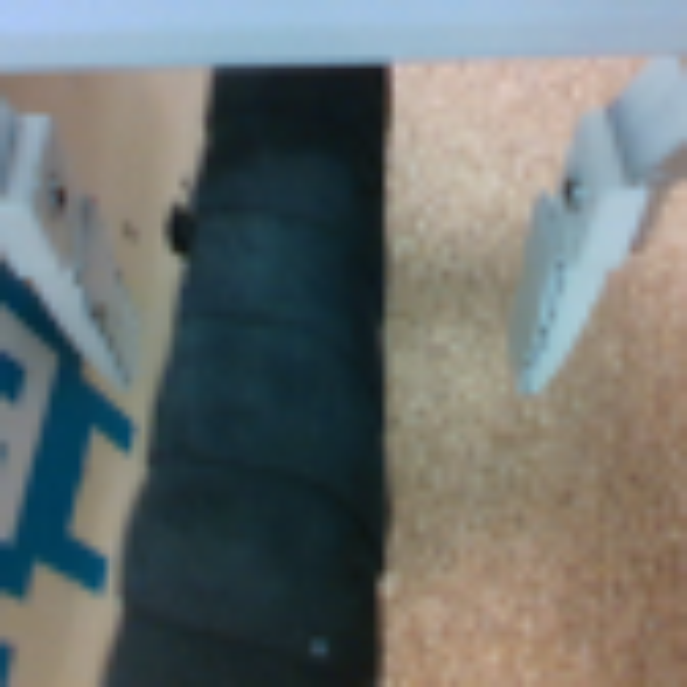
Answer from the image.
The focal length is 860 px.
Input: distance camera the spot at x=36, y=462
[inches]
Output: 6.5 in
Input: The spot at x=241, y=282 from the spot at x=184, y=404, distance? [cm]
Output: 1.7 cm
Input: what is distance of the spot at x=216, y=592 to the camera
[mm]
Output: 89 mm
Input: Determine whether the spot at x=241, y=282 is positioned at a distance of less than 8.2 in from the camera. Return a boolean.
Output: True
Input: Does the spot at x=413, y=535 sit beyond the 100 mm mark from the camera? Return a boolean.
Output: True
